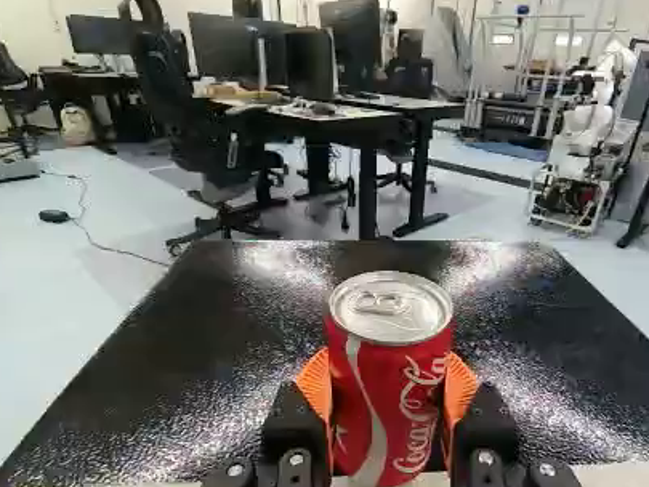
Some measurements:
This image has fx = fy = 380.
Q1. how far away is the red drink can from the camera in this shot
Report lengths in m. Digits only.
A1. 0.158

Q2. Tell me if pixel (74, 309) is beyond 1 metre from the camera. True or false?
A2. True.

